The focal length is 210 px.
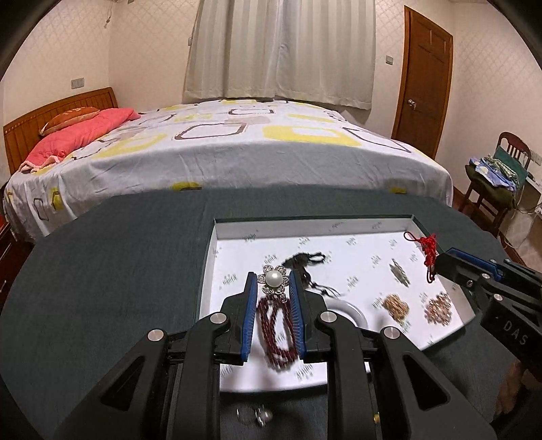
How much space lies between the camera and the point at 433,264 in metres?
0.130

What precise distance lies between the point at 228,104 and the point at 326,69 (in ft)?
2.940

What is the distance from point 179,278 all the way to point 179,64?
1.953m

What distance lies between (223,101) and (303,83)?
26.73 inches

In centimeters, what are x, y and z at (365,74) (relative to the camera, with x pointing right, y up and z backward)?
(83.1, 137.9, -137.9)

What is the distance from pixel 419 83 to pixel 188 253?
8.279 feet

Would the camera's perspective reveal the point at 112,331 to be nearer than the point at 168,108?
Yes

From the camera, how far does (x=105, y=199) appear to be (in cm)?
44.3

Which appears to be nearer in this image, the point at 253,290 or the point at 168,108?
the point at 253,290

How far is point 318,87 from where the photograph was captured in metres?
1.442

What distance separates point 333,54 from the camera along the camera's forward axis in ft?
4.122

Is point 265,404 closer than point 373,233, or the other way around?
point 265,404

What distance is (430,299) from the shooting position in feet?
0.691

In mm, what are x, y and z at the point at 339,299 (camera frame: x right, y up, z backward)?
(75, -83, -217)

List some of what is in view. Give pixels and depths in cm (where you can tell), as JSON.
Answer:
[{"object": "white-lined tray", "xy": [216, 257], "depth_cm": 26.4}, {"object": "bed", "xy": [220, 142], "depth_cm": 46.3}, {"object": "white bangle", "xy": [352, 313]}, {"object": "black cord pendant", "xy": [306, 261]}, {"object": "dark red bead bracelet", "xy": [276, 330]}, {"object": "pearl flower brooch", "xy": [273, 279], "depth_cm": 13.0}]

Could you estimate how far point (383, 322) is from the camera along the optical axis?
0.635ft

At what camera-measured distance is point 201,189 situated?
462mm

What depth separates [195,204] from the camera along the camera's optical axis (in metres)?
0.397
